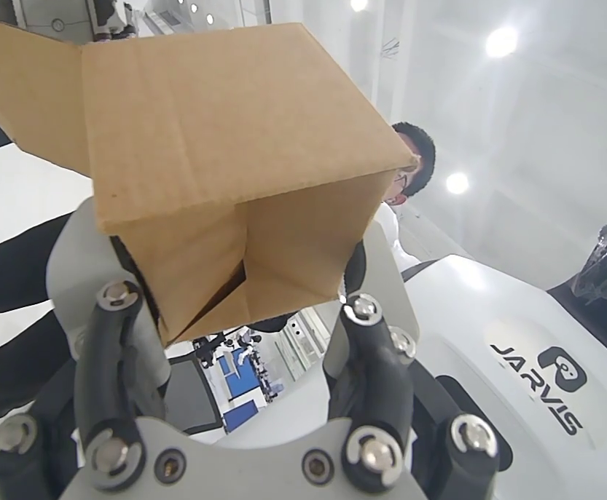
Prompt: Estimate depth: the carton @ (216, 124).
Response: That's 0.087 m.

Prompt: From this vantage point, how far off is point (493, 88)?
Response: Close to 3.559 m.

Prompt: What's the camera depth reading for point (24, 255)?
Response: It's about 0.726 m away.

Prompt: Say the depth of point (372, 81).
Response: Its depth is about 4.657 m.

Prompt: depth of point (431, 351)
Response: Looks like 0.303 m.

